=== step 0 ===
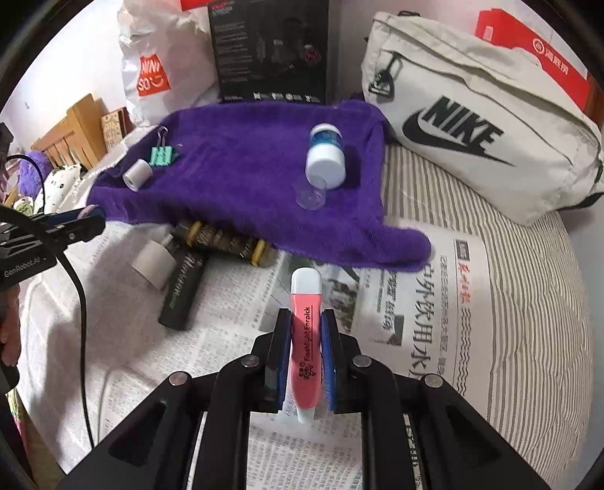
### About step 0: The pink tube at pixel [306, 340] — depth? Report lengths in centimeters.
10.5 centimetres

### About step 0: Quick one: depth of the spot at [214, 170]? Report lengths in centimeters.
24.5 centimetres

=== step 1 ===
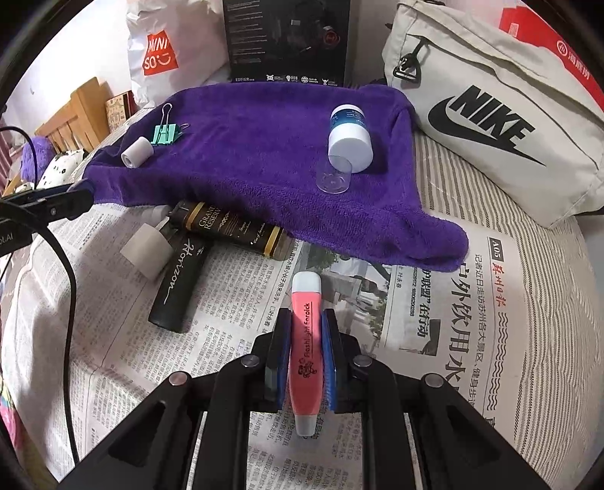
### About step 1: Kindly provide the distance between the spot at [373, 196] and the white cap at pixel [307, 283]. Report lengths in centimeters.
9.1 centimetres

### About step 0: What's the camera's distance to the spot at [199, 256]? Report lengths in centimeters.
17.1 centimetres

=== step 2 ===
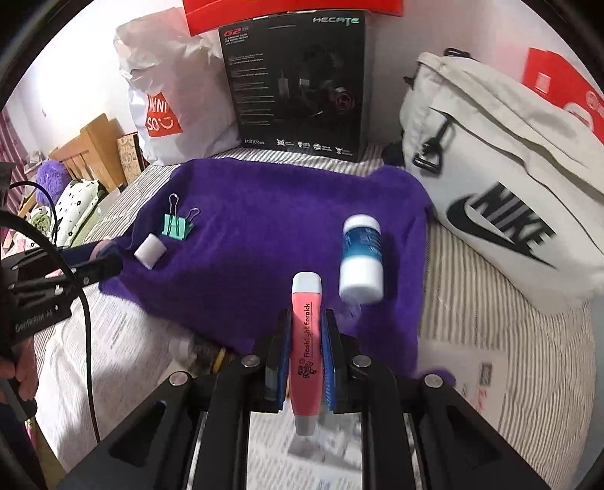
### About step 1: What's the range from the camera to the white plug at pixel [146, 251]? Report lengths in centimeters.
12.6 centimetres

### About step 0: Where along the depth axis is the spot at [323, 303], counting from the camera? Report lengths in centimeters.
15.6 centimetres

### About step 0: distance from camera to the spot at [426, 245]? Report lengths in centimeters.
15.4 centimetres

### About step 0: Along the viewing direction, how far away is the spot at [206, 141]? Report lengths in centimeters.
28.9 centimetres

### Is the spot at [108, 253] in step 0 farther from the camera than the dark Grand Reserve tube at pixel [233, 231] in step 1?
yes

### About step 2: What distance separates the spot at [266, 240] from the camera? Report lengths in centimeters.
24.6 centimetres

